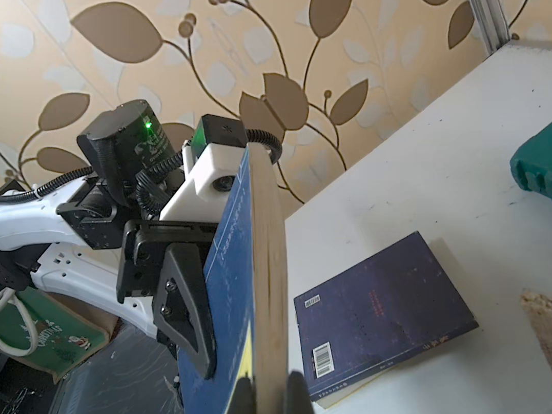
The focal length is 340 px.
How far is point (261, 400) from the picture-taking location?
0.282 ft

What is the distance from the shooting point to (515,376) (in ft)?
1.13

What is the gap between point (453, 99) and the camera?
2.272 ft

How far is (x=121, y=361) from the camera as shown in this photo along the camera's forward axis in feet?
2.44

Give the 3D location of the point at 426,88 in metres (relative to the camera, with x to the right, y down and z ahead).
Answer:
(0.338, -0.250, 0.792)

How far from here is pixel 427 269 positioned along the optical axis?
17.40 inches

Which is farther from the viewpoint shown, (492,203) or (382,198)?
(382,198)

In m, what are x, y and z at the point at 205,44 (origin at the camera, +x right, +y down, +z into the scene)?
(-0.137, -0.294, 0.659)

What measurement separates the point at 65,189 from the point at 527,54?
0.78m

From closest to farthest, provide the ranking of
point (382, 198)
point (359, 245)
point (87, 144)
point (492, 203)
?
point (87, 144) → point (492, 203) → point (359, 245) → point (382, 198)

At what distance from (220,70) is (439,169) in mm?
442

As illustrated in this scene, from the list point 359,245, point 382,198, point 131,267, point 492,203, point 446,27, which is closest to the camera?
point 131,267

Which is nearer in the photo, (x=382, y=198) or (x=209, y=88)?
(x=382, y=198)

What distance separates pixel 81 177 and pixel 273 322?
13.38 inches

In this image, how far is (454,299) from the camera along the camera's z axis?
15.58 inches

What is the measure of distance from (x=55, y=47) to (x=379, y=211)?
64.8 centimetres

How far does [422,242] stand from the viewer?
0.47 meters

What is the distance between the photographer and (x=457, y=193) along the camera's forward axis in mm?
533

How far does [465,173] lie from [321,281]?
274 mm

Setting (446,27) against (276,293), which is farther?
(446,27)

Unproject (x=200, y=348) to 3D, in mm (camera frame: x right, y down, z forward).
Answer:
(-49, 85, 221)

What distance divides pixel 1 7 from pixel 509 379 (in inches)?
34.40

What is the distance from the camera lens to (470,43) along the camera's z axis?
766 millimetres
